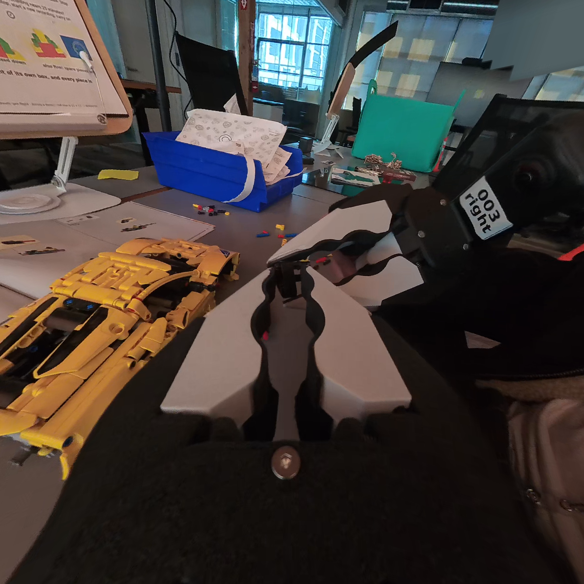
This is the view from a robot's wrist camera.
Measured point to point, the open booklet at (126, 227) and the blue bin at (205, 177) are 0.199 metres apart.
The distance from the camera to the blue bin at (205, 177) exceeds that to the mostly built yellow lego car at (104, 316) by 0.340 metres.
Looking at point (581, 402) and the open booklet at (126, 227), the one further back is the open booklet at (126, 227).
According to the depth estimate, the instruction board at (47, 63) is 0.326 metres from the camera.
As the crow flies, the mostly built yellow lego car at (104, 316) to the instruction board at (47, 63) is 0.407 metres.
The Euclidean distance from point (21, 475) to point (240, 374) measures 0.187 metres.
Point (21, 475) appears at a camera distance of 0.147 metres.
